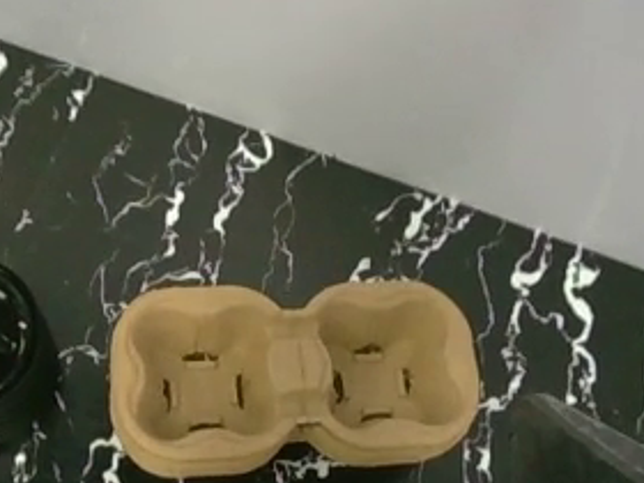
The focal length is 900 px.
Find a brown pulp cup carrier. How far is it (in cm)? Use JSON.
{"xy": [366, 373], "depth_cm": 57.3}
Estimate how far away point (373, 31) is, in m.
0.539
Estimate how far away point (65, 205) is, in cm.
62.6
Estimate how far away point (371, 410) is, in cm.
56.1
